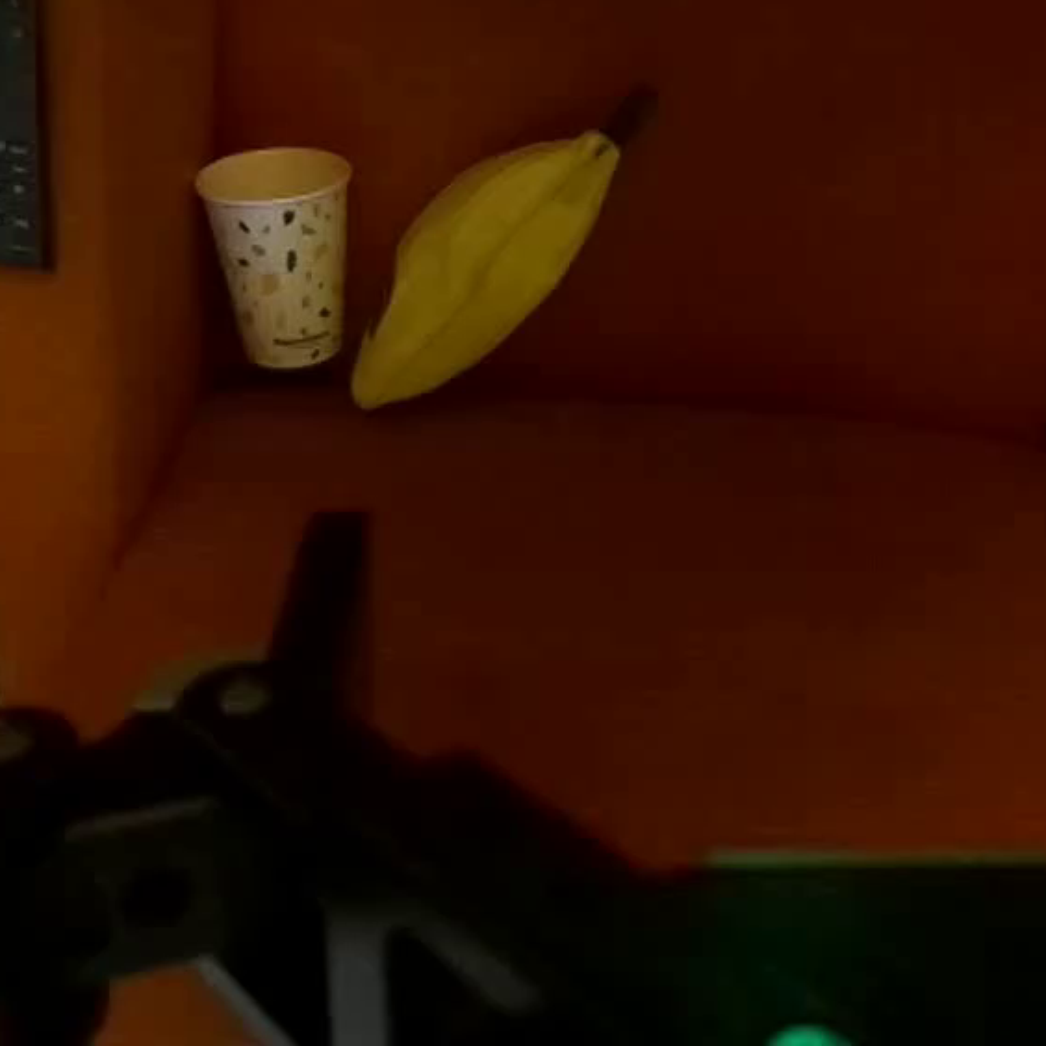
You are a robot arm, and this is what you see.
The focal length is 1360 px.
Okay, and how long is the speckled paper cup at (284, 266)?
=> roughly 0.13 m
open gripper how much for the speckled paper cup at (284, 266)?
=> roughly 0.07 m
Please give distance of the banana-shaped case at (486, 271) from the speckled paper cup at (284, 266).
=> roughly 0.11 m
